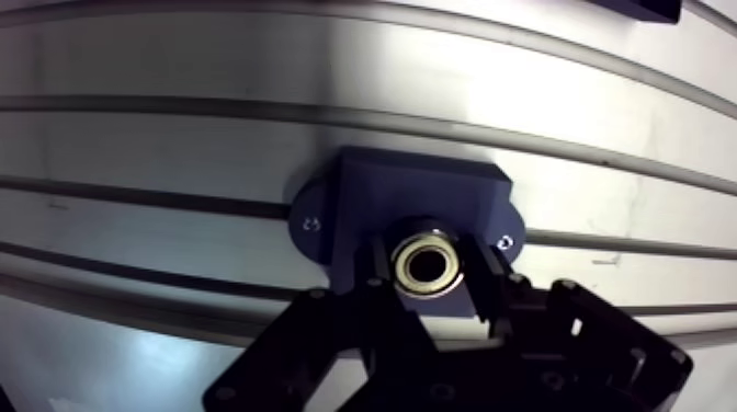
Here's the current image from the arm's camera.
- Camera distance of the dark blue housing near column 406, row 197?
- ~0.18 metres
- How far back from the lens is the spot at pixel column 37, row 146?
- ~0.19 metres
- What is the depth value of the spot at pixel column 229, row 389?
- ~0.09 metres
- In this picture, how far from the camera is the spot at pixel column 507, row 127?
- ~0.19 metres
- Guess how far the spot at pixel column 353, row 249 is from the lens.
- ~0.19 metres
- How far is the spot at pixel column 157, row 134 from me, looking through this camera?
- ~0.19 metres
- What is the depth value of the spot at pixel column 349, row 136?
- ~0.19 metres
- Depth of the spot at pixel column 310, row 127 from the viewer?
- ~0.19 metres
